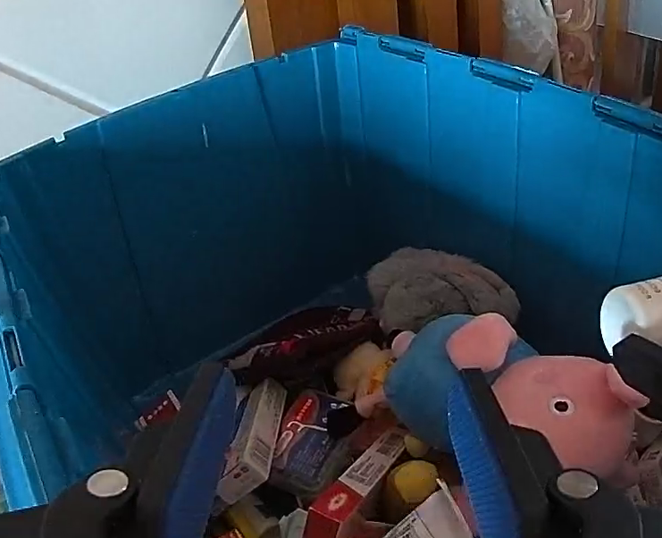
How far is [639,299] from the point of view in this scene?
0.16 meters

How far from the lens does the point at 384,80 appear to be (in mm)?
508

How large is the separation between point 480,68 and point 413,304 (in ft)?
0.66

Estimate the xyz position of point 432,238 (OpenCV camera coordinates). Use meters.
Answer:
(0.102, -0.030, 0.543)

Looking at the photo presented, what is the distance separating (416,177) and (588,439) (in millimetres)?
330

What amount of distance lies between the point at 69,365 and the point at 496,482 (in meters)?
0.28

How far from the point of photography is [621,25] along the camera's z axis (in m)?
1.14

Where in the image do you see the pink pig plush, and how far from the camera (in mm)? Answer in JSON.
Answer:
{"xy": [554, 403], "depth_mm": 269}

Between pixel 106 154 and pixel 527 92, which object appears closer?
pixel 527 92

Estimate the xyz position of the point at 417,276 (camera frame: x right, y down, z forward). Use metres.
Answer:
(0.074, 0.007, 0.470)

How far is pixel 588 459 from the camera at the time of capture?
25.0cm

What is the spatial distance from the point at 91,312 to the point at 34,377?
0.33m

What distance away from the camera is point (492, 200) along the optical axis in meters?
0.46

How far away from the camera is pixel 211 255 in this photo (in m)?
0.56

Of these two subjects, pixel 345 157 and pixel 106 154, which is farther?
pixel 345 157

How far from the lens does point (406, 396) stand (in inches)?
13.76

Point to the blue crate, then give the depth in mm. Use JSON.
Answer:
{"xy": [250, 189], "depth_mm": 557}

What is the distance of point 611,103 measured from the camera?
0.33 meters

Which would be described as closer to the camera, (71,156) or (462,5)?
(71,156)
